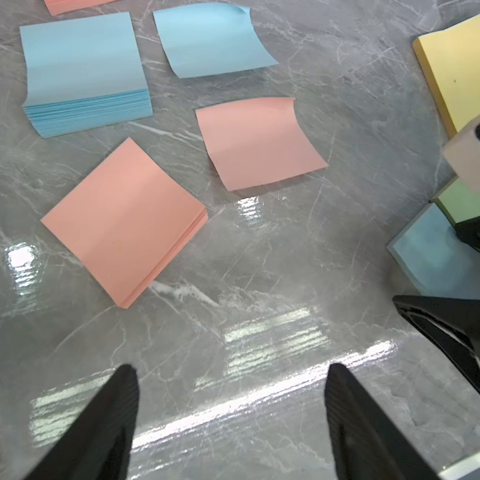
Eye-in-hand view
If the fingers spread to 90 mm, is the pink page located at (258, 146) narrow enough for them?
Yes.
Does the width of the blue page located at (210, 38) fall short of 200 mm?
Yes.
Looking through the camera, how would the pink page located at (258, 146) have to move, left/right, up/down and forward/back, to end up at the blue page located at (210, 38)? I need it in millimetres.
left: 37, up: 81 and forward: 12
